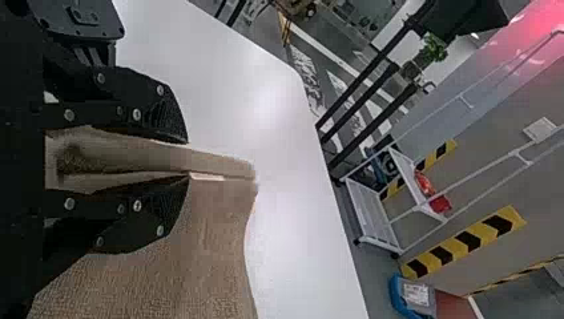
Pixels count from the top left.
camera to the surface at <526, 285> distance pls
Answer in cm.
Maybe 365.0 centimeters.
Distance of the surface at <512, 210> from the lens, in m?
Close to 1.593 meters.
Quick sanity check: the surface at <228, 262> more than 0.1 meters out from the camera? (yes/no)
yes
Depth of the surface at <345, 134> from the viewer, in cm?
The depth is 307.4 centimeters.
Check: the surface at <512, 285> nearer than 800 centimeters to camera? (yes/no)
yes
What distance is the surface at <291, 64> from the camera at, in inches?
Maybe 143.1 inches.
